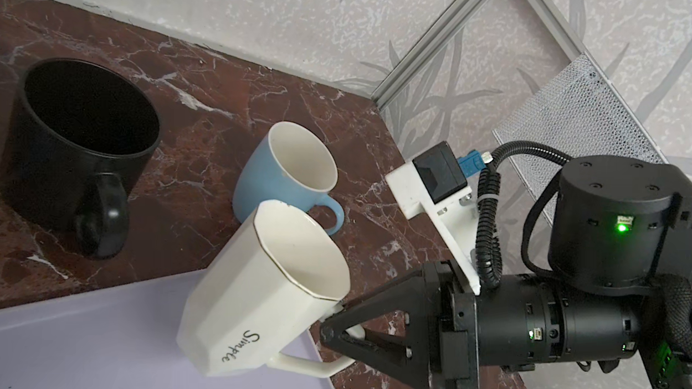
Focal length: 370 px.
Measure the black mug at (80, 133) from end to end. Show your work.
Real size: about 12.1 cm
Edges: (49, 227), (103, 67)
Apparent size = sqrt((103 - 49)^2 + (227 - 67)^2) = 169 px
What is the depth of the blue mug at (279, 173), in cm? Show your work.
Real size: about 9.4 cm
Edges: (243, 168), (336, 182)
Apparent size = sqrt((336 - 243)^2 + (182 - 168)^2) = 94 px
Depth = focal length * real size / apparent size = 370 * 9.4 / 94 = 37.0 cm
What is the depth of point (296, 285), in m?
0.22
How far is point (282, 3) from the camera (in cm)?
58.1
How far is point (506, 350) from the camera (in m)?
0.23
